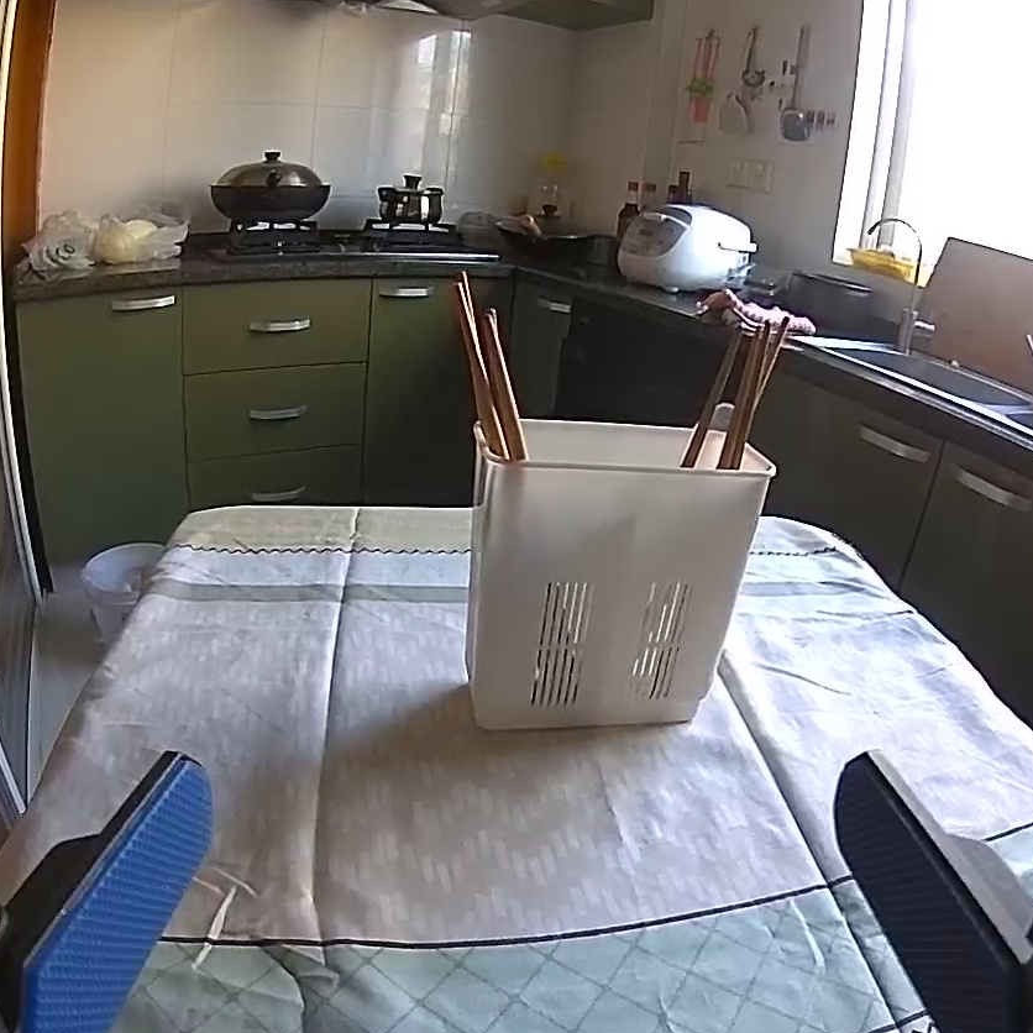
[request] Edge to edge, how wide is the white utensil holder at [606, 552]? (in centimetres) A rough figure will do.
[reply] About 14 centimetres.
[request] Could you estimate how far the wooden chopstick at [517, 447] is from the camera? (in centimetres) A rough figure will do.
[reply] About 35 centimetres.
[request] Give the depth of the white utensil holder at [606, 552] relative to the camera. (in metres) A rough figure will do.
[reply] About 0.36 metres.
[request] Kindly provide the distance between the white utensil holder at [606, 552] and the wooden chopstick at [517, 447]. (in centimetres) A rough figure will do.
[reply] About 6 centimetres.
